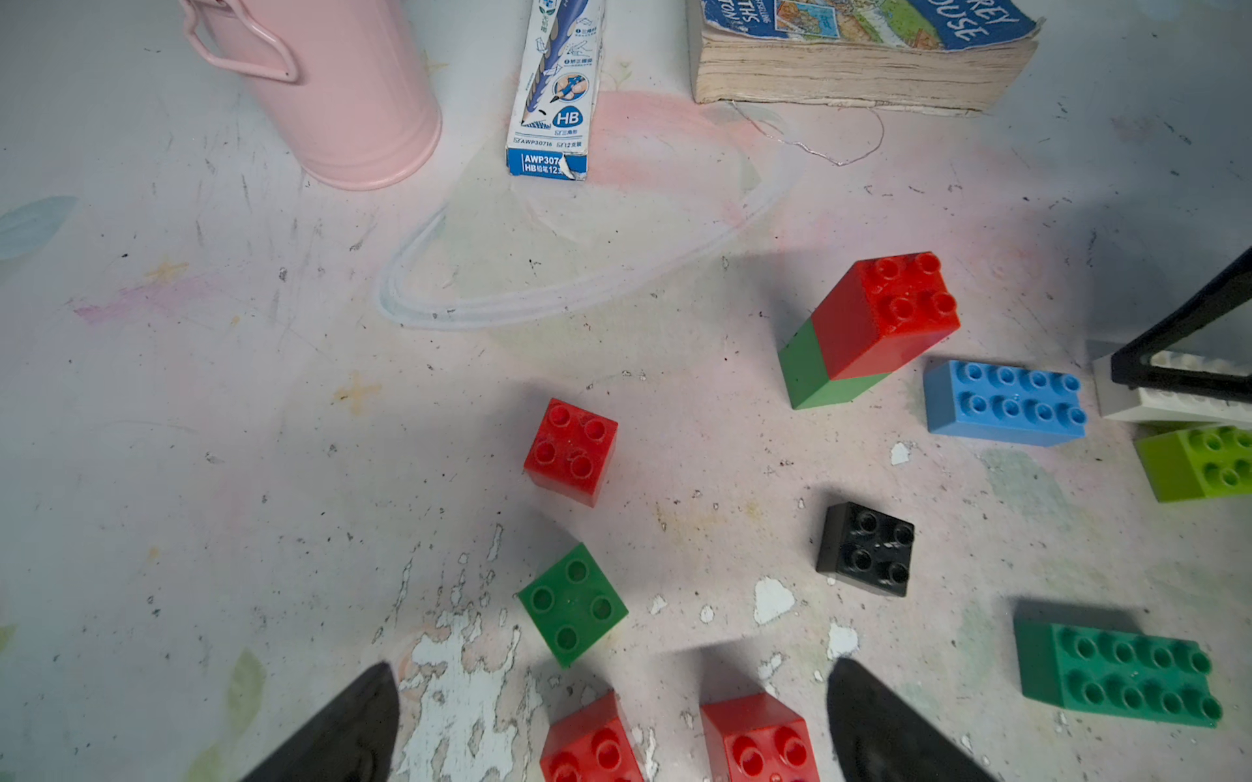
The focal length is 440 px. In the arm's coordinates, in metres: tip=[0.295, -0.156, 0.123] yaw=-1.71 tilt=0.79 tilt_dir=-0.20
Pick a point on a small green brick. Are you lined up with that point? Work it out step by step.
Small green brick: at (571, 601)
Where the gripper would land if lowered vertically: (600, 626)
Gap right in the image ≈ -0.011 m
Gap up in the image ≈ 0.009 m
Image right, in the arm's axes = (cos(yaw), sin(yaw)) = (cos(-1.71), sin(-1.71)) = (-0.139, -0.990)
Image up, in the arm's axes = (-sin(yaw), cos(yaw)) = (0.990, -0.139)
Move = gap right · image right + gap up · image up = -0.011 · (-0.139, -0.990) + 0.009 · (0.990, -0.139) = (0.010, 0.010) m
Goal = tip + move = (0.295, -0.156) + (0.010, 0.010) = (0.305, -0.146) m
Distance to move = √(0.010² + 0.010²) = 0.014 m
Lined up (within 0.02 m)? 0.014 < 0.02, so yes
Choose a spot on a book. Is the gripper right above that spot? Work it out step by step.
Book: at (923, 55)
Where the gripper would land if lowered vertically: (600, 626)
Gap right in the image ≈ 0.189 m
Gap up in the image ≈ 0.291 m
Image right, in the arm's axes = (cos(yaw), sin(yaw)) = (cos(-1.71), sin(-1.71)) = (-0.139, -0.990)
Image up, in the arm's axes = (-sin(yaw), cos(yaw)) = (0.990, -0.139)
Move = gap right · image right + gap up · image up = 0.189 · (-0.139, -0.990) + 0.291 · (0.990, -0.139) = (0.262, -0.228) m
Goal = tip + move = (0.295, -0.156) + (0.262, -0.228) = (0.557, -0.384) m
Distance to move = √(0.262² + (-0.228)²) = 0.347 m
Lined up (within 0.02 m)? 0.347 ≥ 0.02, so no
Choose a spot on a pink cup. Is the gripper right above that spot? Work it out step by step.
Pink cup: at (328, 60)
Where the gripper would land if lowered vertically: (600, 626)
Gap right in the image ≈ -0.130 m
Gap up in the image ≈ 0.231 m
Image right, in the arm's axes = (cos(yaw), sin(yaw)) = (cos(-1.71), sin(-1.71)) = (-0.139, -0.990)
Image up, in the arm's axes = (-sin(yaw), cos(yaw)) = (0.990, -0.139)
Move = gap right · image right + gap up · image up = -0.130 · (-0.139, -0.990) + 0.231 · (0.990, -0.139) = (0.247, 0.097) m
Goal = tip + move = (0.295, -0.156) + (0.247, 0.097) = (0.542, -0.059) m
Distance to move = √(0.247² + 0.097²) = 0.265 m
Lined up (within 0.02 m)? 0.265 ≥ 0.02, so no
